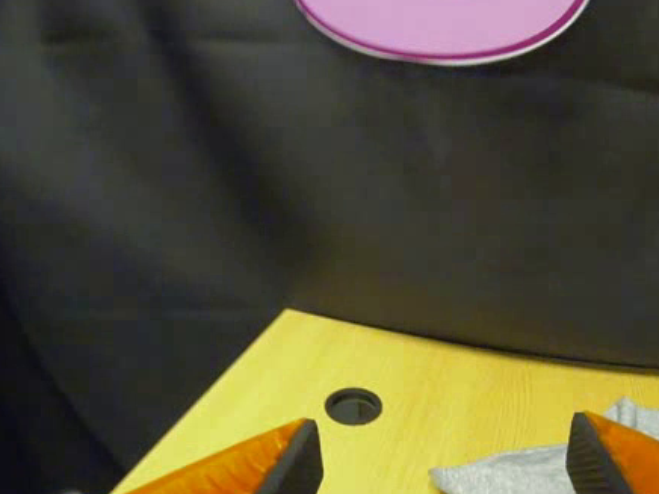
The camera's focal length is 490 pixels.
Does the point at (206,266) lie farther from the camera than the point at (529,482)?
a: Yes
b: No
Answer:
a: Yes
400mm — is the point at (77,426) closer than that to the camera?
a: No
b: Yes
Answer:
a: No
From the camera, how far is the point at (656,44)?
a: 277mm
b: 166mm
Answer:
a: 277mm
I'd like the distance from the camera to the point at (436,289).
a: 208mm
b: 313mm
c: 138mm
d: 470mm
Answer:
d: 470mm
If I'm looking through this camera, how far away is the point at (127,27)?
a: 197mm
b: 93mm
c: 44mm
d: 417mm
Answer:
d: 417mm
